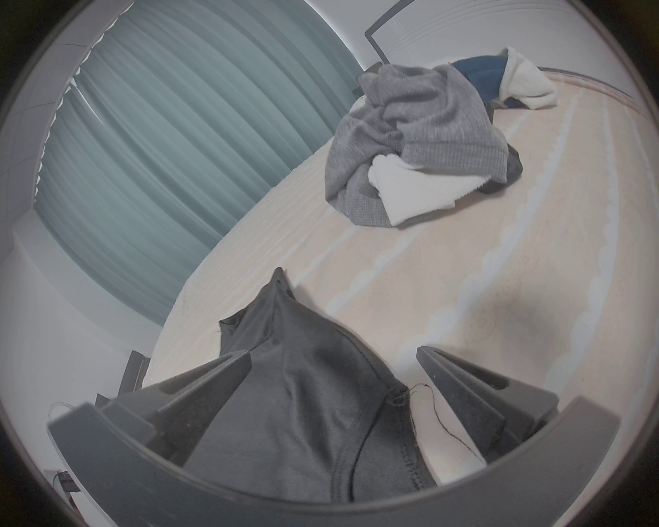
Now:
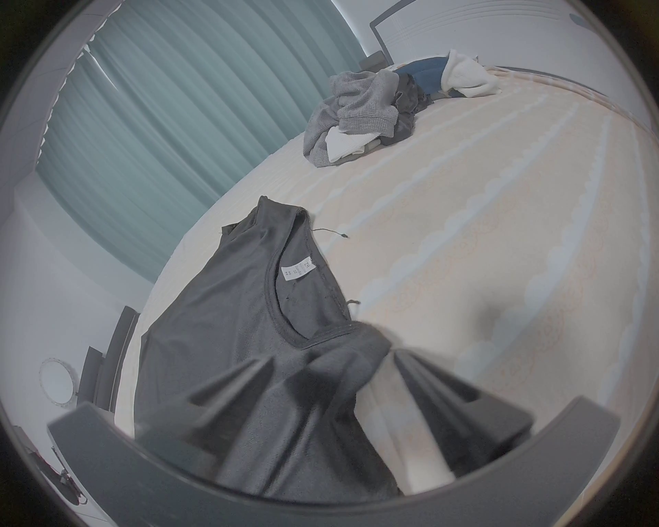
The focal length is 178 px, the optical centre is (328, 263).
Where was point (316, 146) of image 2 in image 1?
[353, 189]
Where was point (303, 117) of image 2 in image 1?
[306, 145]
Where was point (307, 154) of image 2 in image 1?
[332, 199]
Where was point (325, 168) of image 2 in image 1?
[377, 230]
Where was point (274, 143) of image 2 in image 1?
[277, 175]
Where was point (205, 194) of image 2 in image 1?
[206, 234]
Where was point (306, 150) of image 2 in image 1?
[330, 193]
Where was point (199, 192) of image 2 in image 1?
[200, 232]
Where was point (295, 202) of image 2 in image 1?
[336, 313]
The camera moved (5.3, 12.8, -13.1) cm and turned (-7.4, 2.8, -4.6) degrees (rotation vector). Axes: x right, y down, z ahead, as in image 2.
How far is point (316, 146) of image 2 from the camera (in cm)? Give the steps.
Match in image 1: (353, 189)
Lens distortion: too large to triangulate
Depth ≈ 32.1 cm
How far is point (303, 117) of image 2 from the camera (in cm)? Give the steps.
Match in image 1: (306, 145)
Lens distortion: too large to triangulate
Depth ≈ 112.3 cm
